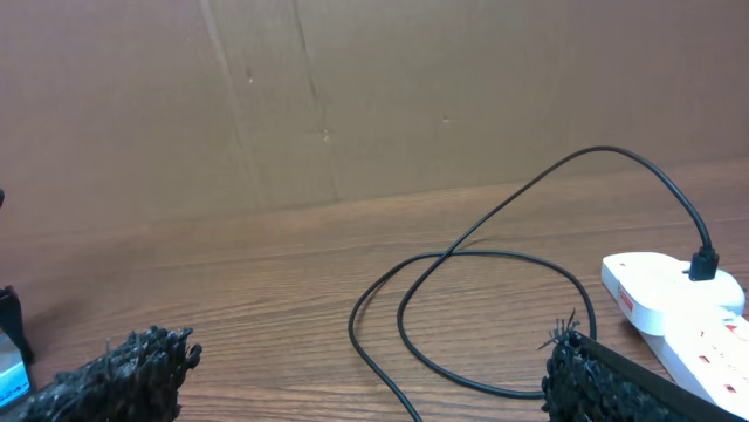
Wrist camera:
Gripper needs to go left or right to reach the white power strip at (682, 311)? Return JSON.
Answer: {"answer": "right"}
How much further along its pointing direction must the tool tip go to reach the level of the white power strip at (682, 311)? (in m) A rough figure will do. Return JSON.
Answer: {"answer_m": 0.14}
